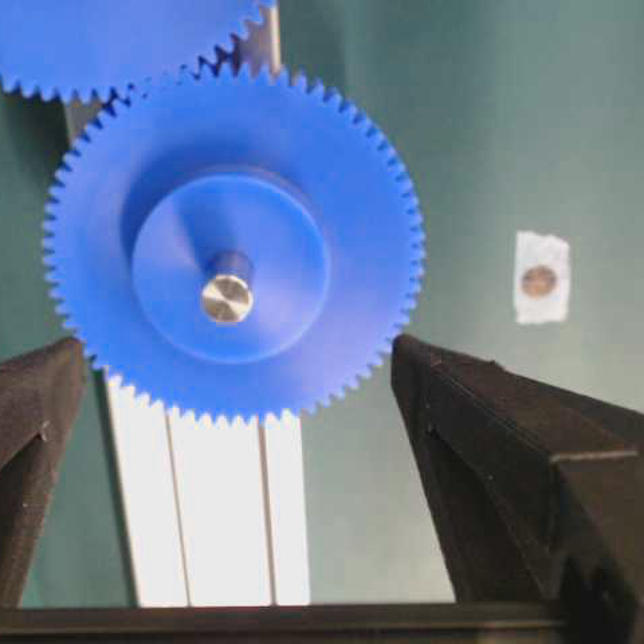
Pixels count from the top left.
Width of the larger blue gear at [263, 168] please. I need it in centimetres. 9.2 centimetres.
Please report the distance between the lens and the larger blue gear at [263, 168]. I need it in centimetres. 19.7 centimetres.
